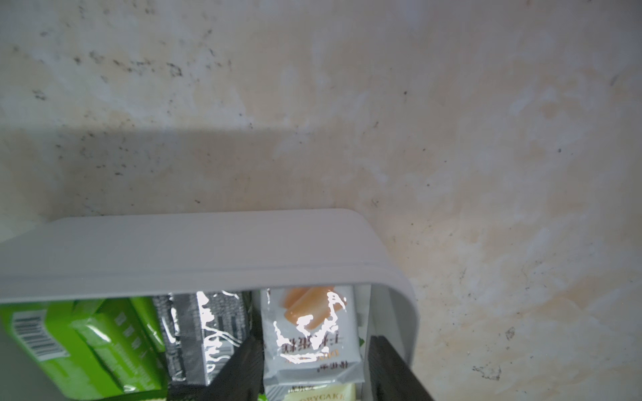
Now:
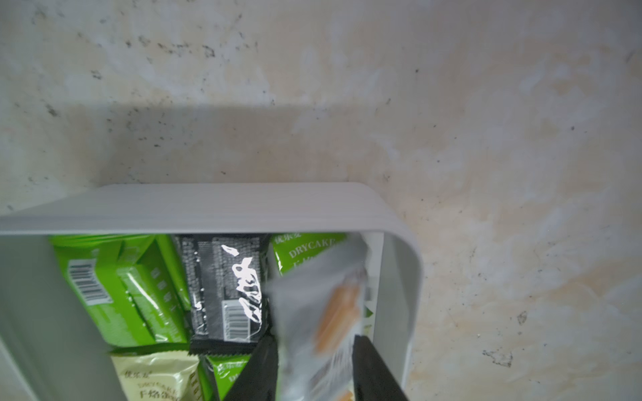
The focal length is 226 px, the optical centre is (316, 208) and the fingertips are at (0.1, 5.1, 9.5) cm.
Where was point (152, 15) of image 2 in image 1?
[104, 28]
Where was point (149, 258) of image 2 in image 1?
[112, 304]
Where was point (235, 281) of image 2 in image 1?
[216, 324]
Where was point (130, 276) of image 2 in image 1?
[89, 327]
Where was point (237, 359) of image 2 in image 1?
out of view
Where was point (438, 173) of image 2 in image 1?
[428, 197]
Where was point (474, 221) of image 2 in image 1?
[464, 243]
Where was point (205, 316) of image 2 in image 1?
[184, 362]
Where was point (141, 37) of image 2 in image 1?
[93, 53]
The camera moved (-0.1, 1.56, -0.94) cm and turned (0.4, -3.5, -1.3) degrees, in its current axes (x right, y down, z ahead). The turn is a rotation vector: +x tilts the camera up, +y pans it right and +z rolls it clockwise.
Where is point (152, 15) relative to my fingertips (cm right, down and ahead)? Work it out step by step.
Match in image 1: (104, 28)
Lens distortion: small, but non-square pixels can throw off triangulation
Depth ~ 10.6 cm
Right of the camera ~ -7.7 cm
Down from the camera ~ -8.5 cm
From the fingertips = (right, down, depth) - fingertips = (-7.7, -8.5, 10.6) - (0.1, 5.1, 9.5) = (-7.8, -13.6, 1.1) cm
Between the fingers? no
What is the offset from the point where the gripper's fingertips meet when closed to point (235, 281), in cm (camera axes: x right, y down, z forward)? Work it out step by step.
Match in image 1: (216, 324)
Lens distortion: small
With the camera's turn undone = (216, 324) rotated by (-0.4, 3.5, 1.3) degrees = (229, 321)
Parallax in y = 321 - 281 = 40 px
Pixels from centre = 321 - 208 = 113 px
Depth = (focal length * move down - pixels from centre * move ahead) / parallax = (226 * 1.56 - 113 * (-0.94)) / 40 = (352.56 - (-106.22)) / 40 = 458.78 / 40 = 11.5 cm
Right of the camera ~ -4.1 cm
Down from the camera ~ 3.5 cm
From the fingertips = (right, down, depth) - fingertips = (-4.1, 3.5, 11.5) - (0.1, 5.1, 9.5) = (-4.2, -1.6, 2.0) cm
Between the fingers? no
